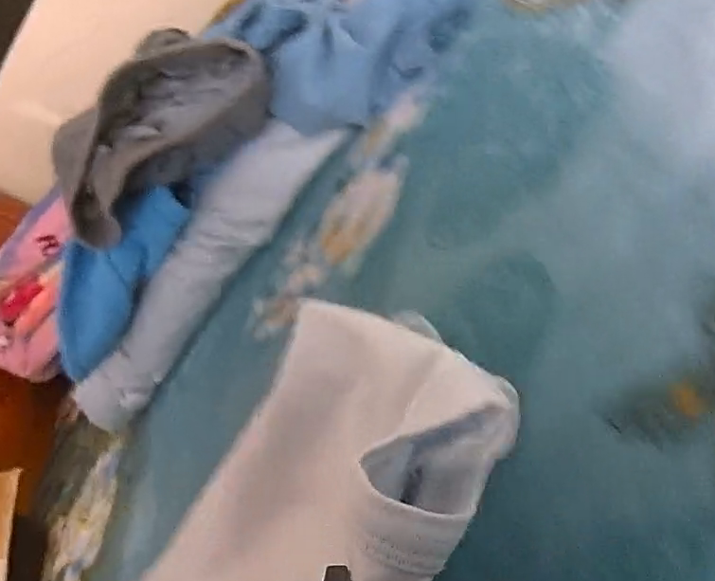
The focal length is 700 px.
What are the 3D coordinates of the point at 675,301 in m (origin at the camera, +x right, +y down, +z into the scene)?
(0.085, 0.000, 0.177)

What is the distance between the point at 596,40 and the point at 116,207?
1.340 ft

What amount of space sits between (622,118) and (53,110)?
6.260ft

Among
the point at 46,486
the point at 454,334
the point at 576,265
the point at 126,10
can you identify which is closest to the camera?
the point at 576,265

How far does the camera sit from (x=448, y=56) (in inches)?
17.50

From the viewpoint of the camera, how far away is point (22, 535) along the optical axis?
2.686ft

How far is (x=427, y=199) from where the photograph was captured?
1.186 ft

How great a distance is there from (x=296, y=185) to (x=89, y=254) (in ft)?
0.636

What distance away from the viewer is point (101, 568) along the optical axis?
57.7 centimetres

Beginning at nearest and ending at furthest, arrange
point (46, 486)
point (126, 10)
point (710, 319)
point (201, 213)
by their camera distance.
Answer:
point (710, 319) < point (201, 213) < point (46, 486) < point (126, 10)

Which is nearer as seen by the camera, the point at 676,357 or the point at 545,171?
the point at 676,357

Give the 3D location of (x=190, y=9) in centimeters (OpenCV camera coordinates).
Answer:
(-43.3, -75.8, 174.3)

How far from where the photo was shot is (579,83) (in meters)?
0.284

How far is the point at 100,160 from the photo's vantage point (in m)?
0.529

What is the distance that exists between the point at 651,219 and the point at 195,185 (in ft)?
1.414

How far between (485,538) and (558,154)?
154mm

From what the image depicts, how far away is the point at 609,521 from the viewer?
159mm

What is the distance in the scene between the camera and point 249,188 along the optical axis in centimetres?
55.4

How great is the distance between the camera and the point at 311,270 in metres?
0.468

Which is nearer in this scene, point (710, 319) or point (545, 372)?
point (710, 319)

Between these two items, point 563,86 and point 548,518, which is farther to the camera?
point 563,86

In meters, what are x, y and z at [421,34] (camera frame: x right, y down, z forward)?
(0.041, -0.173, 0.454)

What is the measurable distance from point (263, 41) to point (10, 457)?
93.2 cm
